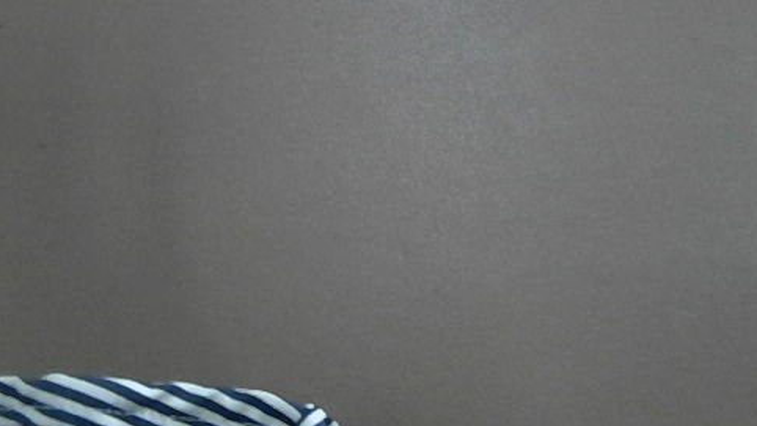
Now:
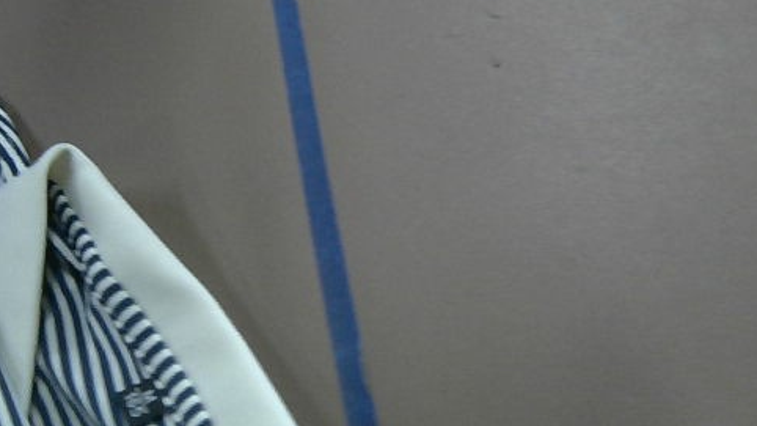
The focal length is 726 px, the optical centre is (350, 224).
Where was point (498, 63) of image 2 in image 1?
[2, 24]
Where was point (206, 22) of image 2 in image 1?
out of view
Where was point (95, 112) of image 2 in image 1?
out of view
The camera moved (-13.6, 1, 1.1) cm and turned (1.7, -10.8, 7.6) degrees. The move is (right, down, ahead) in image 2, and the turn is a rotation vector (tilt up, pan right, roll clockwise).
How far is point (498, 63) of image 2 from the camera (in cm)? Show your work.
Match in image 1: (2, 24)
Lens distortion: small
Without the rotation = (2, 24) rotated by (-1.7, 10.8, -7.6) degrees = (140, 95)
Disparity in x = 140 - 498 = -358 px
Pixels from centre = 140 - 350 = -210 px
Depth = (focal length * move right - pixels from centre * move ahead) / disparity = (726 * (-13.6) - (-210) * 1.1) / (-358) = (-9873.6 - (-231)) / (-358) = -9642.6 / (-358) = 26.9 cm
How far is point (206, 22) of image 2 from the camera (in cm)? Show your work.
Match in image 1: out of view, so can't triangulate
Estimated depth ~ 29.8 cm
